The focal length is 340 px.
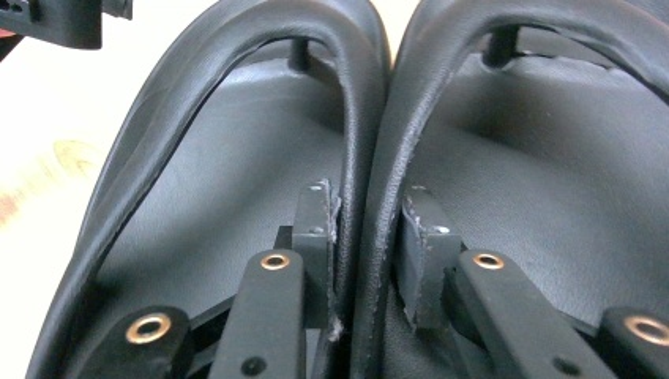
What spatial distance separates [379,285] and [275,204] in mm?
76

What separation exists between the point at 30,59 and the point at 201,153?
0.886ft

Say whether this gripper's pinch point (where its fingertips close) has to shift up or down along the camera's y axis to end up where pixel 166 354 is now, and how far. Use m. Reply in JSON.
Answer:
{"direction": "down", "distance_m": 0.017}

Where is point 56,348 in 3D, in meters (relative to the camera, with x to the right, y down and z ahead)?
(-0.103, 0.058, 0.126)

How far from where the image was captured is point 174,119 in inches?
4.51

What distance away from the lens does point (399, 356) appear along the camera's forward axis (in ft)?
0.302

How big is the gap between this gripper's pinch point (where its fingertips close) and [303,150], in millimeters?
60

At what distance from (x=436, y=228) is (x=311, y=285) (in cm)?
3.1

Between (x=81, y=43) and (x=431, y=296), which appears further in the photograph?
(x=81, y=43)

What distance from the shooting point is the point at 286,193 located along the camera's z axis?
151 mm

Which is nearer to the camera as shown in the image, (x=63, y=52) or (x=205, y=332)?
(x=205, y=332)

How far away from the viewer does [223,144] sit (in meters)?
0.174

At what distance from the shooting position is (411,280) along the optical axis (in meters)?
0.082

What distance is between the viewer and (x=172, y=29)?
25.4 centimetres

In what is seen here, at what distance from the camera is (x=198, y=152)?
175 mm

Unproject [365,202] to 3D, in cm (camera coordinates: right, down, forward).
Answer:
(0.9, 0.4, 9.6)

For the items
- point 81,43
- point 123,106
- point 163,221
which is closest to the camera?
point 81,43

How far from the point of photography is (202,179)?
168mm

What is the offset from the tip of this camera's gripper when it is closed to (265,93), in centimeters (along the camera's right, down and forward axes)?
(-4.4, -5.9, 6.8)

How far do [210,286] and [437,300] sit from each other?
9.5 cm

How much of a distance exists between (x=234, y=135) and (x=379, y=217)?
11.1cm

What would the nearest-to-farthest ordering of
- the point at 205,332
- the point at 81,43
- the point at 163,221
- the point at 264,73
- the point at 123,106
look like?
the point at 205,332, the point at 81,43, the point at 163,221, the point at 264,73, the point at 123,106

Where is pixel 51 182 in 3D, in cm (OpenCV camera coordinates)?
(-18.6, -0.5, 22.4)

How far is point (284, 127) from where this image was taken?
0.170 m

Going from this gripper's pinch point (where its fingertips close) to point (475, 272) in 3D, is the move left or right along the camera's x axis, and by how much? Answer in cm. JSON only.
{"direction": "right", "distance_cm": 1.9}

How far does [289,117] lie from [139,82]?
0.452 feet

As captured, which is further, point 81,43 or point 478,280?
point 81,43
